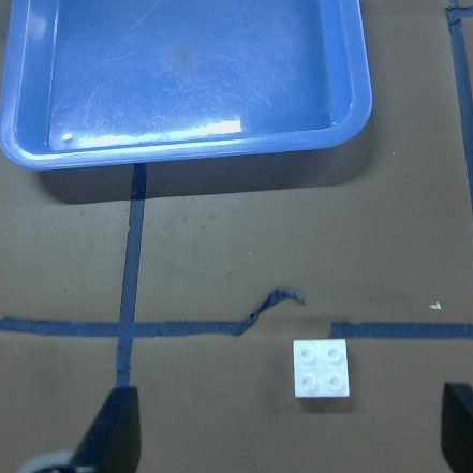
The TCP must translate sideways to align with the blue tray located at 143,61, by 10 cm to the left.
Measured from the fingertips, the white block located at 321,372 is 14 cm away.
The TCP, moving up or down in the tool frame to center on the blue tray located at 143,61, needs to go 15 cm up.
In the pointing direction, the distance still to close between the jaws and the blue tray located at 143,61 is 25 cm.
